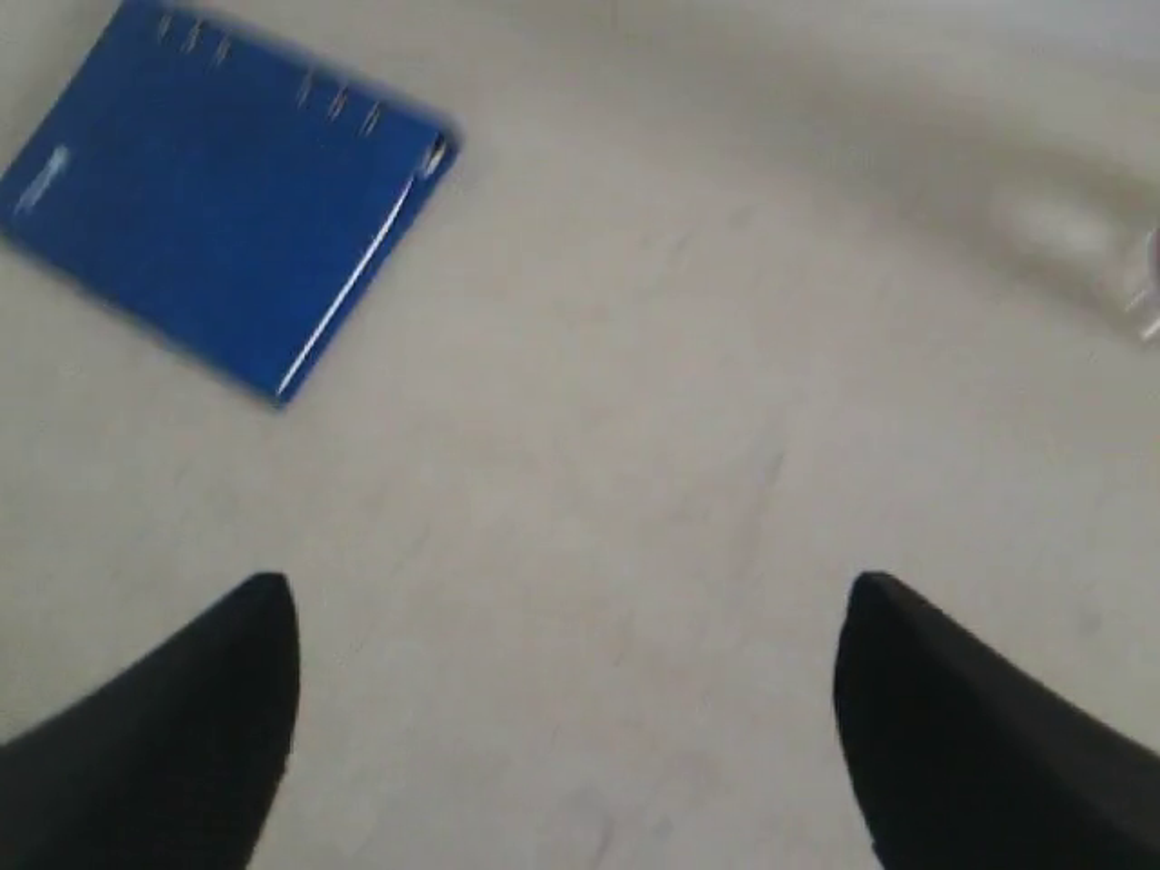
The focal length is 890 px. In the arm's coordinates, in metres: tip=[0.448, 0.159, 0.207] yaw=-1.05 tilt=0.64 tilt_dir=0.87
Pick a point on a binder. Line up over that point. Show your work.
Binder: at (214, 180)
Spot straight below the gripper: (711, 627)
Gap right in the picture ≈ -0.223 m
Gap up in the picture ≈ 0.198 m
Picture right, in the arm's axes = (cos(yaw), sin(yaw)) = (cos(-1.05), sin(-1.05)) = (0.498, -0.867)
Picture up, in the arm's axes = (-sin(yaw), cos(yaw)) = (0.867, 0.498)
Move = gap right × picture right + gap up × picture up = -0.223 × (0.498, -0.867) + 0.198 × (0.867, 0.498) = (0.061, 0.292) m
Target = tip + move = (0.448, 0.159) + (0.061, 0.292) = (0.509, 0.451) m
Distance to move = √(0.061² + 0.292²) = 0.298 m
Already lined up (within 0.02 m)? 0.298 ≥ 0.02, so no
